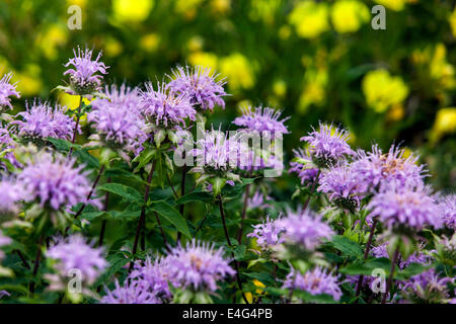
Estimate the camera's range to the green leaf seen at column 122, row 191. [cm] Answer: 65.2 cm
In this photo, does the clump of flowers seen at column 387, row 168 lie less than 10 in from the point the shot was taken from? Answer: no
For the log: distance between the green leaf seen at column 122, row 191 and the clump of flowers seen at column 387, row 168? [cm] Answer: 23.3 cm
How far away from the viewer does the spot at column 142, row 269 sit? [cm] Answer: 64.3 cm
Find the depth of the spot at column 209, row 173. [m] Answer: 0.663 m
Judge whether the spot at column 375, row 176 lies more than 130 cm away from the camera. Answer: no
